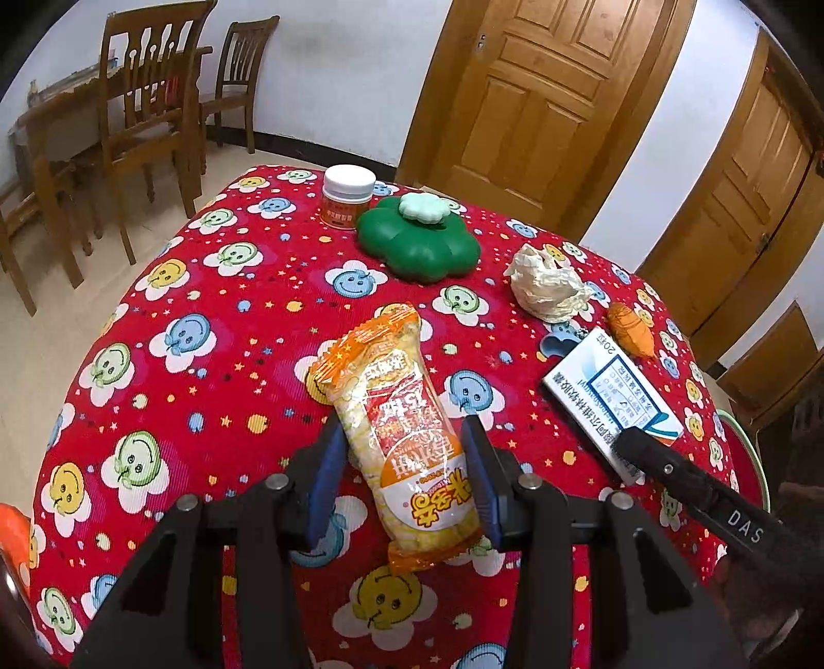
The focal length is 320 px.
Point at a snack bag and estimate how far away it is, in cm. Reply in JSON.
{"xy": [402, 433], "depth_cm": 10.7}
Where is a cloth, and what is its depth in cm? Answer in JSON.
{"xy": [170, 288], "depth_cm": 15.5}
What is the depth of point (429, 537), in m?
0.093
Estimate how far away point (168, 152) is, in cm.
73.6
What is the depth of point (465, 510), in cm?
9.7
